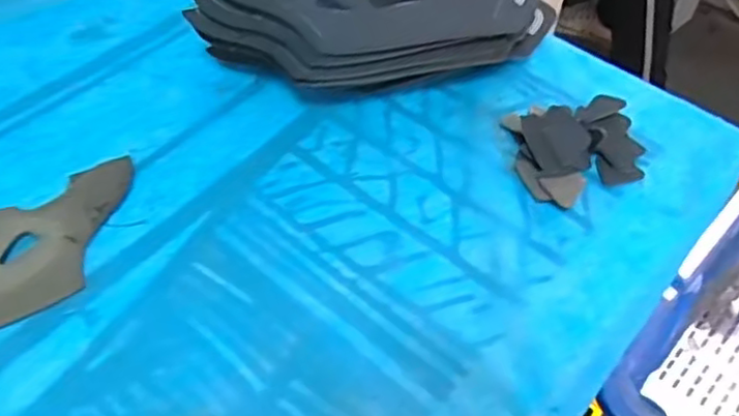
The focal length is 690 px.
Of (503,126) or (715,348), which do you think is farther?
(715,348)

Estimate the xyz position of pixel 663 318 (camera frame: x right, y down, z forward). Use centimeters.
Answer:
(27.8, 10.4, 62.8)

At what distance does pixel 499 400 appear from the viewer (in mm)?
321

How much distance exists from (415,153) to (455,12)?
0.109m

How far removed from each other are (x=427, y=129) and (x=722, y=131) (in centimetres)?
20.7

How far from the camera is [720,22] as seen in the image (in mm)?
2095

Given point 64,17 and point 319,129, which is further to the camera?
point 64,17

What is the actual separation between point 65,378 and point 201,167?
0.153 meters

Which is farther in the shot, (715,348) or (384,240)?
(715,348)

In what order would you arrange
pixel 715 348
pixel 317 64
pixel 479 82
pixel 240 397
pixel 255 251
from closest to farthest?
pixel 240 397 < pixel 255 251 < pixel 317 64 < pixel 479 82 < pixel 715 348

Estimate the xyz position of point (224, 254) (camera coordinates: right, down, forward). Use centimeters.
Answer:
(-7.9, 2.5, 38.1)

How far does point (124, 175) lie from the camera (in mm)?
420

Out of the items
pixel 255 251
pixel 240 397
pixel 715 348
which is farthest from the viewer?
pixel 715 348

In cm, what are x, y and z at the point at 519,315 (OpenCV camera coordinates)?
(8.0, 5.7, 35.8)

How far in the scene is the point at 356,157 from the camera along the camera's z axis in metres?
0.437

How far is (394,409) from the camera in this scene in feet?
1.050

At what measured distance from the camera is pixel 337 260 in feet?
1.249

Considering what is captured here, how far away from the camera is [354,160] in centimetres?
43.5

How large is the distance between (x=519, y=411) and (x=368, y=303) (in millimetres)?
94

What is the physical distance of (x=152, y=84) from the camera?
1.569 ft

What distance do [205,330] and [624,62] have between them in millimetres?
1394

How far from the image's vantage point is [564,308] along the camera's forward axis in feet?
1.184

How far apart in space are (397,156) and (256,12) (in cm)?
12.7
